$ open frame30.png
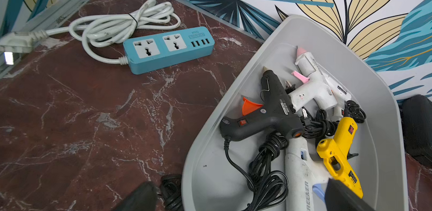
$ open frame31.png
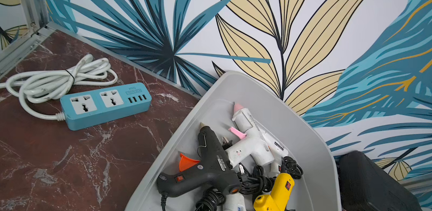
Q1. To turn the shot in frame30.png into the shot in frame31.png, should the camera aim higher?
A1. Yes

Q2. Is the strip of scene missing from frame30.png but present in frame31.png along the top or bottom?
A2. Top

